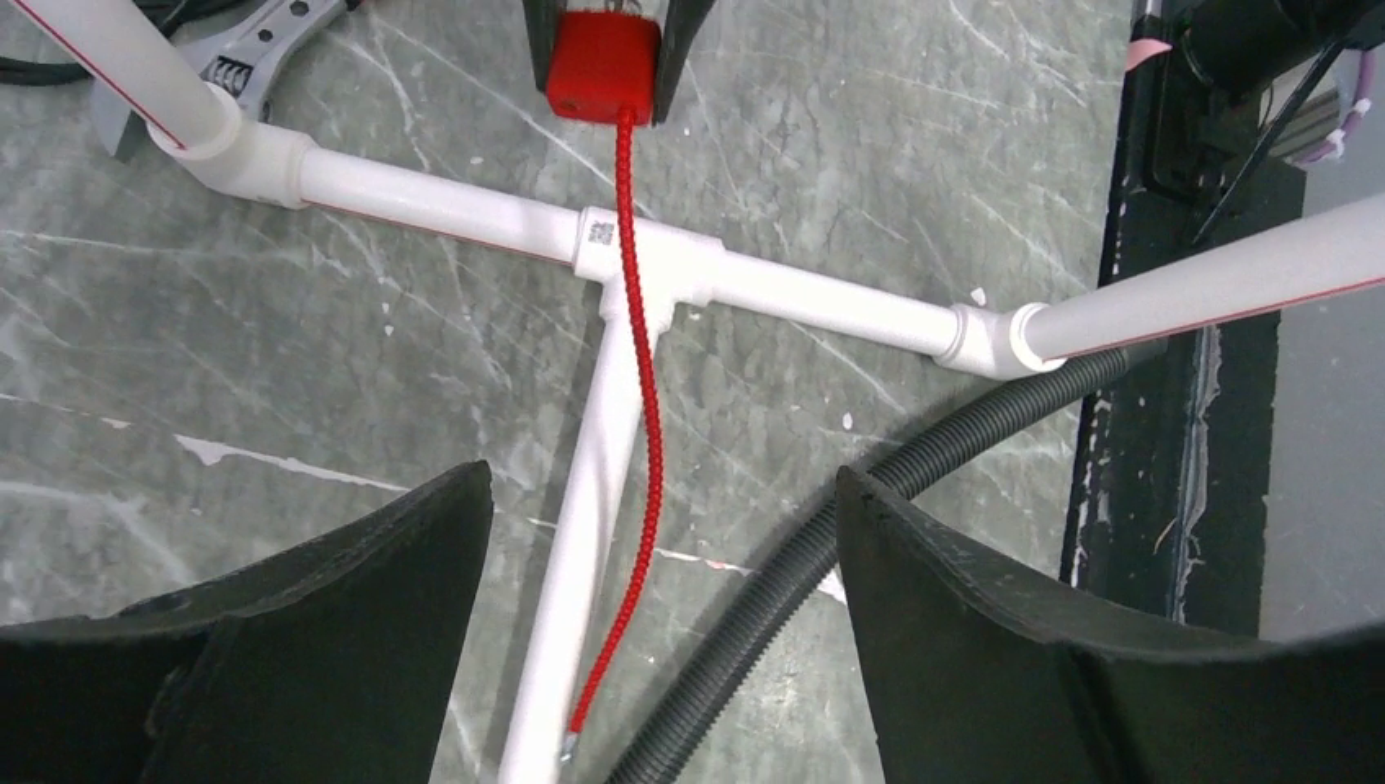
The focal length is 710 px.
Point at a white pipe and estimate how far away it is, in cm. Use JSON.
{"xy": [1315, 260], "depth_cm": 20.5}
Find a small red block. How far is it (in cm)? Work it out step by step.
Position in the image: (608, 40)
Endpoints: (552, 61), (654, 72)
Apparent size = √((654 − 552)² + (72 − 61)²) = 103 px
True size ≈ 3.3 cm
Depth = focal length × true size / apparent size = 710 × 3.3 / 103 = 22.7 cm
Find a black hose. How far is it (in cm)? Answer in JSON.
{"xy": [1016, 404], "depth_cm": 35.6}
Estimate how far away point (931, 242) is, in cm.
38.7
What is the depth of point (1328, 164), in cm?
44.8
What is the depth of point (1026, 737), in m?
0.065
